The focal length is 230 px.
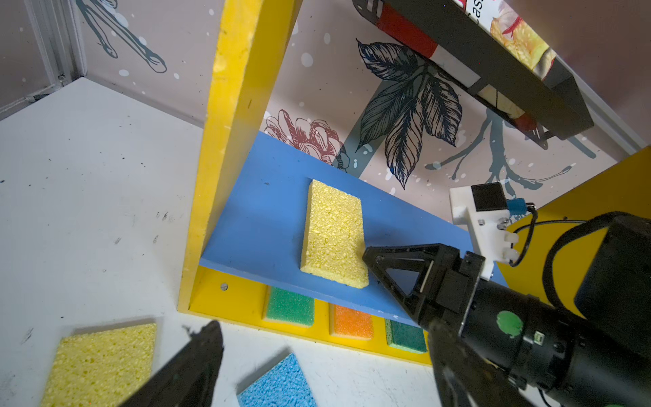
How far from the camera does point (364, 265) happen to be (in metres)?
0.260

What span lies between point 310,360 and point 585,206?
18.55 inches

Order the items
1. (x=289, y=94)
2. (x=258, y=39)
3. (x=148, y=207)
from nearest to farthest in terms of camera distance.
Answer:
(x=258, y=39)
(x=148, y=207)
(x=289, y=94)

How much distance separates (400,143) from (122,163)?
0.550 metres

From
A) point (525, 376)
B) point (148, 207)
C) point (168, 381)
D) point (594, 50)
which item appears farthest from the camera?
point (148, 207)

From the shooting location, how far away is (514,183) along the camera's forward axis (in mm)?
637

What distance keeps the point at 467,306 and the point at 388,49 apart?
428 millimetres

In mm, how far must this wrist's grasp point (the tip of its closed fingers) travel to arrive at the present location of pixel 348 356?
314

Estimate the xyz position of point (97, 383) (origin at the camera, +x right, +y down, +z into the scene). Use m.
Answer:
(-0.211, 0.161, 0.213)

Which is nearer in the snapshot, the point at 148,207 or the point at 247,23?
the point at 247,23

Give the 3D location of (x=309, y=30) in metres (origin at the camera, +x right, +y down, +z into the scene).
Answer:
(-0.027, -0.282, 0.412)

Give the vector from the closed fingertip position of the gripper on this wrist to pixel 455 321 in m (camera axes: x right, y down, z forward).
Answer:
(0.099, 0.035, 0.077)

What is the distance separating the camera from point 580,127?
34.2 cm

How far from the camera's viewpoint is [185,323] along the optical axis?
28.2cm

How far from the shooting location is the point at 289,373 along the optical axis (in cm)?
29.0

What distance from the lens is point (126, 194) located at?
33.6 cm

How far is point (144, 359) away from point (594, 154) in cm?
95.5

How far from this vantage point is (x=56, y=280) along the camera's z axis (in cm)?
25.0

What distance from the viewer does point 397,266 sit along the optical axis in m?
0.236

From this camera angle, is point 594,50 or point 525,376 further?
point 594,50

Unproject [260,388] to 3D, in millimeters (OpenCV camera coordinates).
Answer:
(-74, 208, 268)

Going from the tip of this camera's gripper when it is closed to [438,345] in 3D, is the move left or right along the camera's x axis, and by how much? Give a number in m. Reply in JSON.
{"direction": "right", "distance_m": 0.044}

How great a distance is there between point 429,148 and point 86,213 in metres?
0.653

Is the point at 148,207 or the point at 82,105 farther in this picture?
the point at 82,105

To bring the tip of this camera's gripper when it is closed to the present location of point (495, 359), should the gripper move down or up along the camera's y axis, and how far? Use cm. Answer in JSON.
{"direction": "down", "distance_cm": 6.0}

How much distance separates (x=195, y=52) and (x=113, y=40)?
14.5 cm

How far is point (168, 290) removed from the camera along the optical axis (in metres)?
0.293
